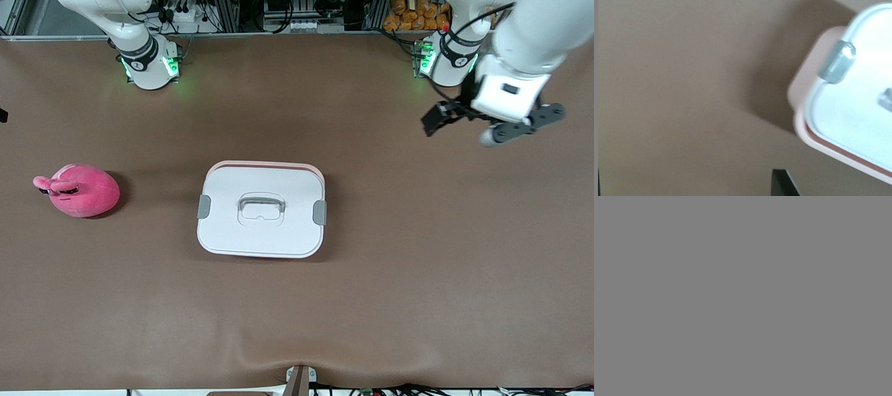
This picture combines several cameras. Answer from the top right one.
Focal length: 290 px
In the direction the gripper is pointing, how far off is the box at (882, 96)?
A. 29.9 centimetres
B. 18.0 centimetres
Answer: A
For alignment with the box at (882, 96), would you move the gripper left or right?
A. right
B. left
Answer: A
